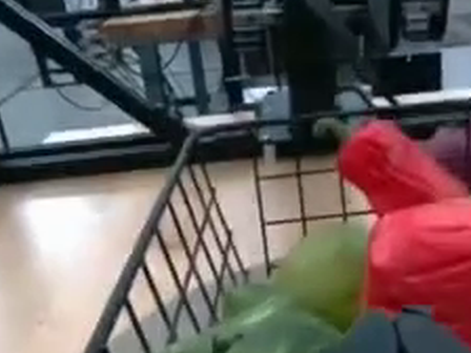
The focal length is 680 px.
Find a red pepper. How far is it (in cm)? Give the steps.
Pixel: (387, 167)
Edge pixels: (363, 191), (411, 138)
Apparent size = √((411 − 363)² + (191 − 138)²) = 72 px
Real size ≈ 3.4 cm
Distance = focal length × real size ÷ apparent size = 680 × 3.4 ÷ 72 = 32.1 cm
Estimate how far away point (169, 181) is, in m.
0.317
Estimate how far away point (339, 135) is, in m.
0.682
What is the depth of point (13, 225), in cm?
60.7
